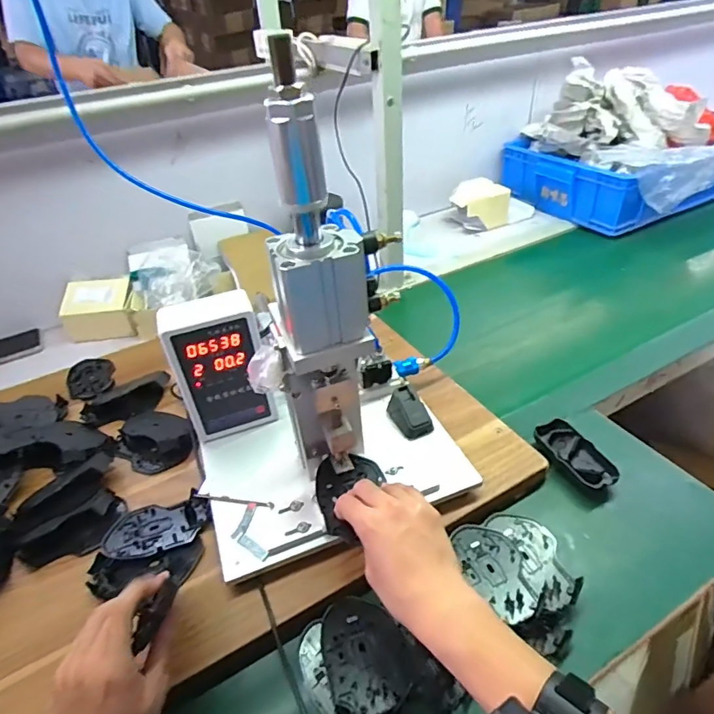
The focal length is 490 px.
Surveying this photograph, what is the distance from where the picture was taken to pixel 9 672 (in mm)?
472

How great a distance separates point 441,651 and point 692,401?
113.4cm

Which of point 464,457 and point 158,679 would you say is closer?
point 158,679

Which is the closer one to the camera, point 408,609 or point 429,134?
point 408,609

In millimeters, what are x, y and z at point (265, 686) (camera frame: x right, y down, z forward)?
(-86, 311, 468)

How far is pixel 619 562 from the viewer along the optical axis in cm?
54.4

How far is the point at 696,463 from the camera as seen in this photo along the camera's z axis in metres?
1.199

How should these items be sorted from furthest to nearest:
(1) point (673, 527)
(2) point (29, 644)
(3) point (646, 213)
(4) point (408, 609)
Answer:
1. (3) point (646, 213)
2. (1) point (673, 527)
3. (2) point (29, 644)
4. (4) point (408, 609)

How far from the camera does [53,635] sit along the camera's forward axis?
49.1cm

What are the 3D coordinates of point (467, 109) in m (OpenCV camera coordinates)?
(0.275, -0.615, 1.230)

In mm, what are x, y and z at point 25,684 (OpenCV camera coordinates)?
(-310, 306, 462)

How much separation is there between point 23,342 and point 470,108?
3.754 feet

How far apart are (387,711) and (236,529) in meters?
0.229

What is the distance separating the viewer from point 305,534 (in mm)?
530

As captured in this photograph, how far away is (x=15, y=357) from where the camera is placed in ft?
3.053

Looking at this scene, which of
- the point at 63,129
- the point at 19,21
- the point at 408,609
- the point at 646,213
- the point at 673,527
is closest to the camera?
the point at 408,609

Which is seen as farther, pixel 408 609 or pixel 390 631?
pixel 390 631

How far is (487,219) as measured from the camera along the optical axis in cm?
122.7

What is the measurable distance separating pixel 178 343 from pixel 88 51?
1827 mm

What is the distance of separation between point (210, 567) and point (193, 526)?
0.191 feet

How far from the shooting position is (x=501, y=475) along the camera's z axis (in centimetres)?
60.7

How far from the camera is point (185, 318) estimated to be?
1.939 feet

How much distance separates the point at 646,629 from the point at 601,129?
1088 millimetres
